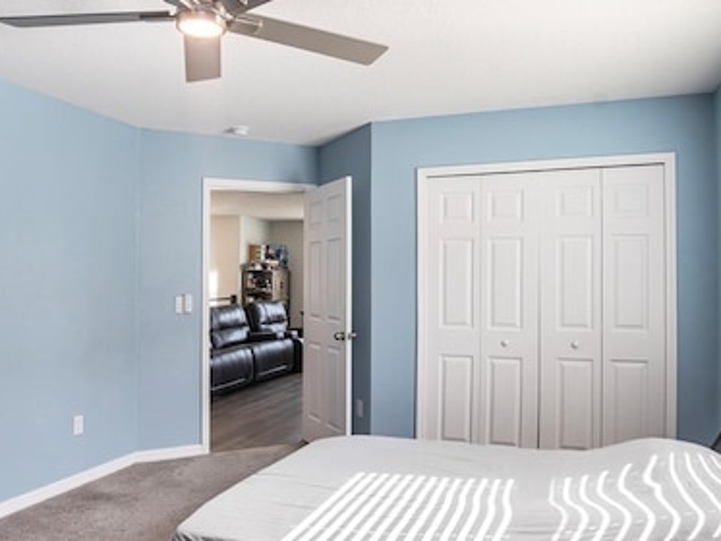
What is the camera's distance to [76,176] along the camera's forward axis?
394 cm

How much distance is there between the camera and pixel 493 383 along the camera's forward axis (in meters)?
3.98

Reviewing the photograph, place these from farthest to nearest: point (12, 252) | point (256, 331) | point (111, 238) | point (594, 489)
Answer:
point (256, 331)
point (111, 238)
point (12, 252)
point (594, 489)

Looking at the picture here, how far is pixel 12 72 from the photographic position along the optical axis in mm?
3308

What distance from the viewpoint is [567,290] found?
3839mm

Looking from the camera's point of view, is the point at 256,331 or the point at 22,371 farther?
the point at 256,331

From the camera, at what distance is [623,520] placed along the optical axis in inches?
75.0

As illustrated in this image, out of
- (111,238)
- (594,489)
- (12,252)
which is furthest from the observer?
(111,238)

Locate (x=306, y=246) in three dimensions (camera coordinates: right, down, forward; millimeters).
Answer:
(-445, -194, 4993)

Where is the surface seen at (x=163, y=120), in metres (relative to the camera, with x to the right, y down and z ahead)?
(-1.39, -1.05, 4.30)

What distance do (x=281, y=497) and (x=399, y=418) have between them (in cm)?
193

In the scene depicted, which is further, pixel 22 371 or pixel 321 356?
pixel 321 356

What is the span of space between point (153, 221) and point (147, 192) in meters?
0.22

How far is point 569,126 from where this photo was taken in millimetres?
3852

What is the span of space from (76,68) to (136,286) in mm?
1682

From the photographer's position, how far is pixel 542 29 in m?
2.72

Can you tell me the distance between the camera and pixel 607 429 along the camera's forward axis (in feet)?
12.2

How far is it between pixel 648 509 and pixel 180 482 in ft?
9.67

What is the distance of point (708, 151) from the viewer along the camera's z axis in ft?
11.8

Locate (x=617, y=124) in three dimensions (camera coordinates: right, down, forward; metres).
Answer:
(1.59, -0.90, 3.76)

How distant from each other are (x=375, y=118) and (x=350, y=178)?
0.45 meters

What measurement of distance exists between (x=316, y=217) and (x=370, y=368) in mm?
1316

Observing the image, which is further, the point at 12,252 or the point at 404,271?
the point at 404,271
